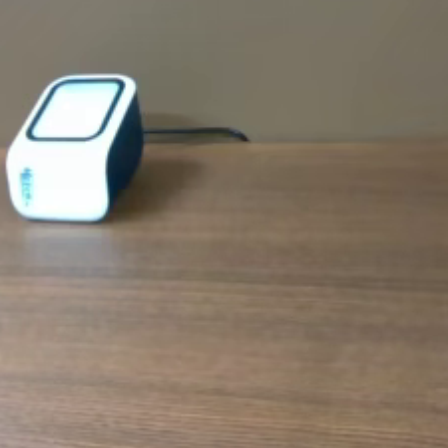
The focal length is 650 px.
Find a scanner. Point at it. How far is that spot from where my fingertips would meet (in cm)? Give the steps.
Where the fingertips would meet: pixel (237, 400), depth ≈ 9.5 cm
Scanner: pixel (72, 148), depth ≈ 51.5 cm
Ahead = object depth - fingertip depth = 51.5 - 9.5 = 42.0 cm
Right of the fingertips ≈ -13.2 cm
Down from the fingertips ≈ -4.6 cm
Straight-line distance = √(ahead² + right² + down²) = √(42.0² + (-13.2)² + (-4.6)²) = 44.3 cm
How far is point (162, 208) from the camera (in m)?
0.540
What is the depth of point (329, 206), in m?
0.516
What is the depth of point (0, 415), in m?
0.346
